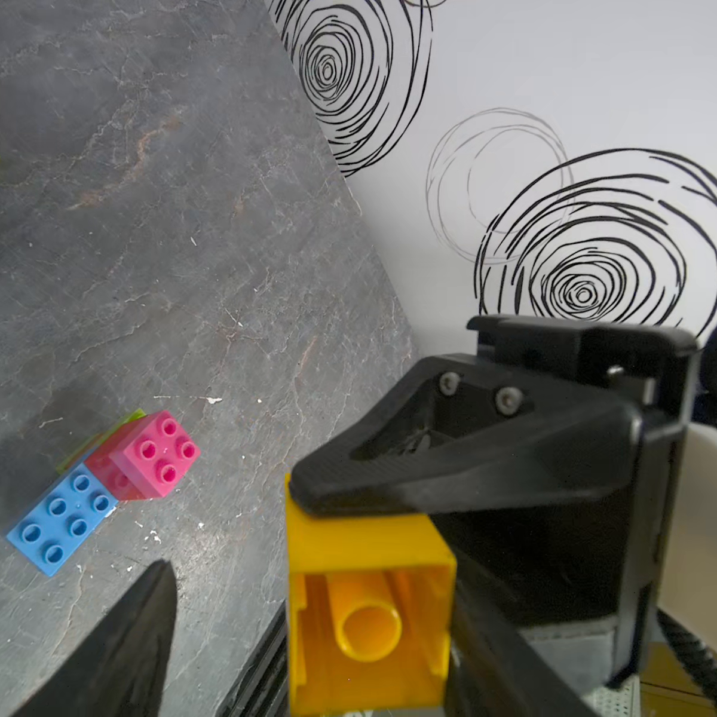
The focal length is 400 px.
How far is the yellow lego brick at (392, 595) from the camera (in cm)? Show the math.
Actual size ~ 3.3 cm
Edges: (289, 597), (453, 594)
Size in the image = sqrt((453 - 289)**2 + (597 - 594)**2) = 164 px
Distance = focal length * actual size / size in the image = 400 * 3.3 / 164 = 8.0 cm
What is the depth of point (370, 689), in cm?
8.6
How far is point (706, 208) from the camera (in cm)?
48.9
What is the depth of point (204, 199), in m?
0.427
